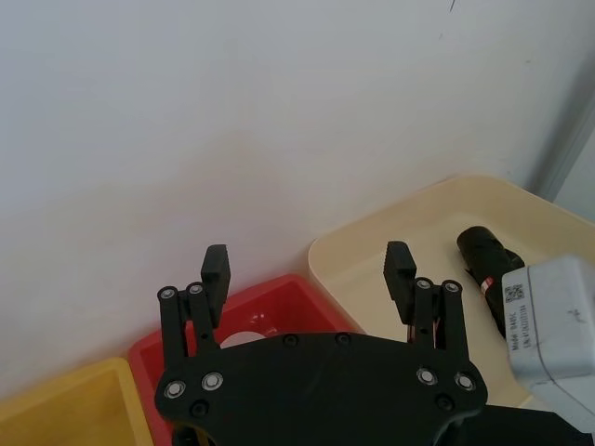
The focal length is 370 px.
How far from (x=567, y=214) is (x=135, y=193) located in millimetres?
550

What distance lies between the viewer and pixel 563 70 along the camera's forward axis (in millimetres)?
625

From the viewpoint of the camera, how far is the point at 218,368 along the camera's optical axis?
10.7 centimetres

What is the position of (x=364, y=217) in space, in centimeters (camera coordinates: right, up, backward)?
(8.9, 0.8, -47.6)

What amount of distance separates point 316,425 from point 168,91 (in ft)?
0.725

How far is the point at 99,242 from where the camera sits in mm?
266

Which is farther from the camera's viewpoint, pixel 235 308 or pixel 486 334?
pixel 486 334

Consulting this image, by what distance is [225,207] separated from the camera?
0.322 meters

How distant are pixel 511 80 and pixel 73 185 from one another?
56.8 centimetres

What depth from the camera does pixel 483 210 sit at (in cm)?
59.6

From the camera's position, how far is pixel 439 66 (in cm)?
39.8

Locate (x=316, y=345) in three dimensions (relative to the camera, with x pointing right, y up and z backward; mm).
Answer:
(6, -37, -112)

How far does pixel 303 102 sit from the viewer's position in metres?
0.312

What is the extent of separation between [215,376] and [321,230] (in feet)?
1.098

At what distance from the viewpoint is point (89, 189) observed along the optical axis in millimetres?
242

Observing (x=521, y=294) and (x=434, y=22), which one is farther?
(x=434, y=22)

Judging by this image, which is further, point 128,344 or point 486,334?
point 486,334
